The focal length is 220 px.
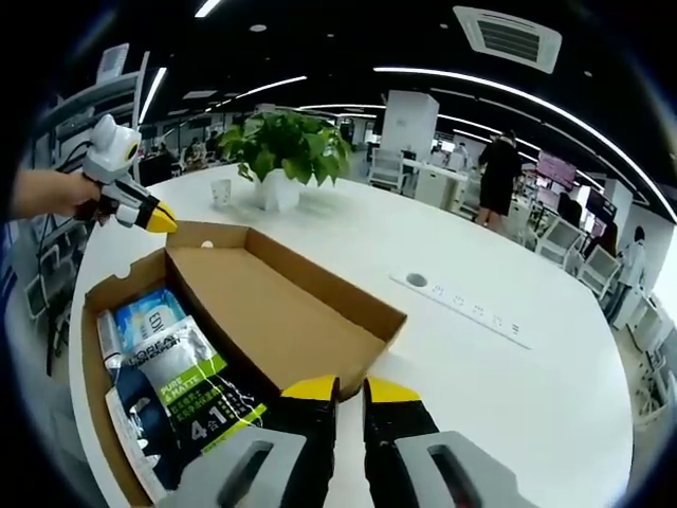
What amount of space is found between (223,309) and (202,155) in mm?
6400

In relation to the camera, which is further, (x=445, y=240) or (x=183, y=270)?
(x=445, y=240)

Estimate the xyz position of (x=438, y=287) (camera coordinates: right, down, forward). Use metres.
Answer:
(0.168, 0.030, 0.392)

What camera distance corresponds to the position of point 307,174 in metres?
0.538

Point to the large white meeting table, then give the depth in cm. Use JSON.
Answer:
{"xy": [508, 381], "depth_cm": 22.3}

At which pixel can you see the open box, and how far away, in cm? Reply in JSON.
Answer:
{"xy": [317, 302], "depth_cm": 28.0}

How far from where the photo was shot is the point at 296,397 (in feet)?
0.275

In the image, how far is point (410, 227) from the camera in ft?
2.068

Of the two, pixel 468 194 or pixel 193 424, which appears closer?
pixel 193 424

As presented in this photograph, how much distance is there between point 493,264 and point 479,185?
2469 mm

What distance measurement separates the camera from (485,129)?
4.375 m

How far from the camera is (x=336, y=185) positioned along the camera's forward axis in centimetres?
95.4

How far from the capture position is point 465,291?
15.38 inches

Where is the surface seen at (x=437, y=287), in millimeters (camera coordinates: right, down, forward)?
(166, 30, 392)

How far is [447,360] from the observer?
0.841 ft

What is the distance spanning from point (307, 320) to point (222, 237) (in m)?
0.211

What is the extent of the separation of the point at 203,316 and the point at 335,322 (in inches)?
5.62

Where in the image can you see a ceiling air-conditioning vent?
[510,38]

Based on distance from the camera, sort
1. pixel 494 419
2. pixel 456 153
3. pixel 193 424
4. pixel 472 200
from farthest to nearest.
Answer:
pixel 456 153
pixel 472 200
pixel 494 419
pixel 193 424

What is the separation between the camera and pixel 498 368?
0.242 metres
